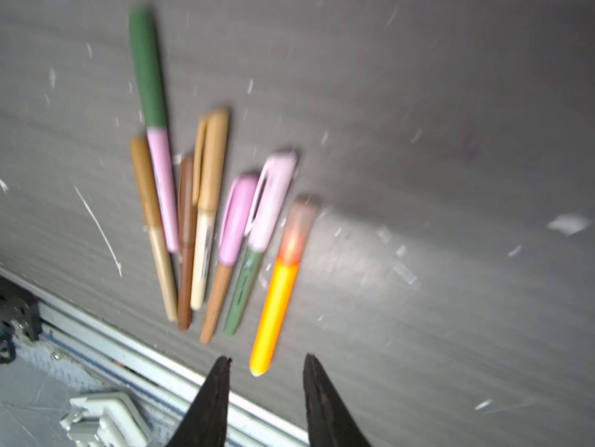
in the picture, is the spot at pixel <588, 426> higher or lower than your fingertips lower
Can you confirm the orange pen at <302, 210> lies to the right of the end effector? yes
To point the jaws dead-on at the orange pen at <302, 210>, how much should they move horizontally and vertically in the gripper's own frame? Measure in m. 0.022 m right and 0.027 m up
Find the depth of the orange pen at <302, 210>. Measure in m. 0.151 m
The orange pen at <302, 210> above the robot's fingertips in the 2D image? yes
